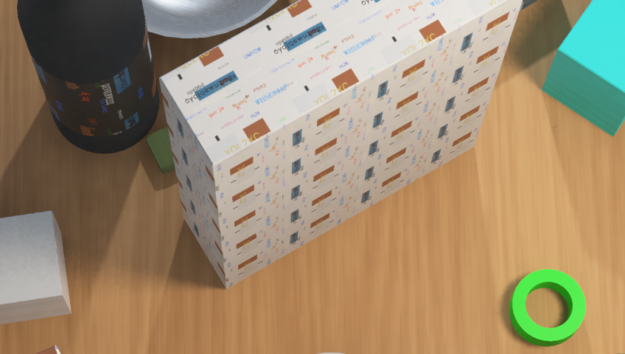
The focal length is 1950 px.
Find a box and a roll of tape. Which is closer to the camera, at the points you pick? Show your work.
Box: pixel (325, 116), depth: about 108.5 cm
Roll of tape: pixel (555, 284), depth: about 132.2 cm
Depths: 108.5 < 132.2
Closer: box
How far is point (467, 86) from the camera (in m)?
1.20
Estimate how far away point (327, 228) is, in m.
1.34
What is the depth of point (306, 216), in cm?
127.2
